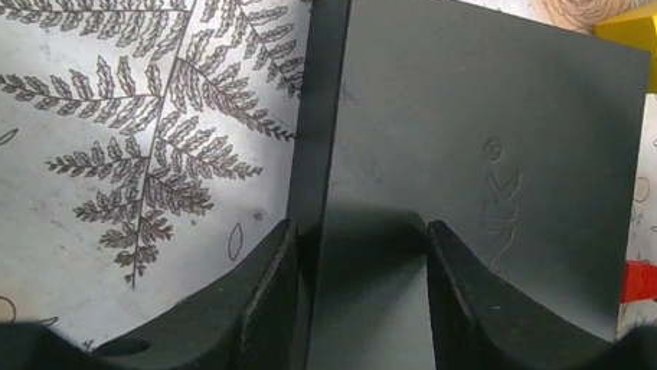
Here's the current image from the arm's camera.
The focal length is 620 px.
Query: Distance from the end of the fingers to the switch at (468, 143), please.
Result: 32 mm
